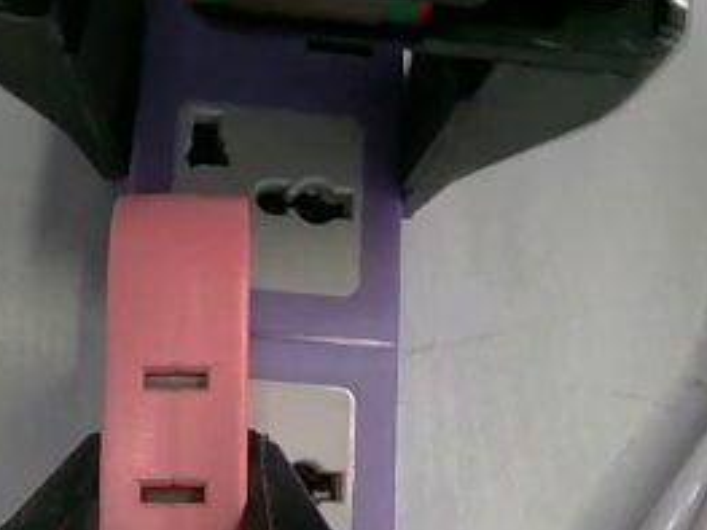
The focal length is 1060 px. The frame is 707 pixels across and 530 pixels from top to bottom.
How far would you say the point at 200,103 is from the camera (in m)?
0.188

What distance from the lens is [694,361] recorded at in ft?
0.803

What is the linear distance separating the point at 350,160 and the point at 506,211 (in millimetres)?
59

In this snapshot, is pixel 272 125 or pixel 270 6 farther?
pixel 272 125

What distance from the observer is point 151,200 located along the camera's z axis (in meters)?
0.125

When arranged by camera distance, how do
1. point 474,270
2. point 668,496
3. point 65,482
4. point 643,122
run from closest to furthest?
1. point 65,482
2. point 668,496
3. point 474,270
4. point 643,122

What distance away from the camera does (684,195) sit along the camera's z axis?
0.839ft

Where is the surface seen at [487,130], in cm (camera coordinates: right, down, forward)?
(1.9, -2.0, 16.1)

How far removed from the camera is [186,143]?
185 mm

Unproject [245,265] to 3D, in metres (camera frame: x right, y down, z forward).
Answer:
(-0.013, 0.000, 0.125)

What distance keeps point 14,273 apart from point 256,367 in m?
0.057

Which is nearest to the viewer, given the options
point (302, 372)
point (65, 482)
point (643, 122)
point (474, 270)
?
point (65, 482)

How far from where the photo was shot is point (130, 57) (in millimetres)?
182

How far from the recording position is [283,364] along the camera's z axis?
17.8cm

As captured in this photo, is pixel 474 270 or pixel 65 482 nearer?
pixel 65 482

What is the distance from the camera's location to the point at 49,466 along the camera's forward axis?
7.59 inches

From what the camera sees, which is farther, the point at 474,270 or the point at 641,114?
the point at 641,114

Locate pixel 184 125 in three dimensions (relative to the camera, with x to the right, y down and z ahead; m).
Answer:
(-0.030, -0.025, 0.186)

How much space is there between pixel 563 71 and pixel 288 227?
6.2cm

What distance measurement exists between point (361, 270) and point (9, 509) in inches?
3.09

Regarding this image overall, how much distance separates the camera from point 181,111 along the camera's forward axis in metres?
0.187

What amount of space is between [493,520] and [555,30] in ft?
0.384
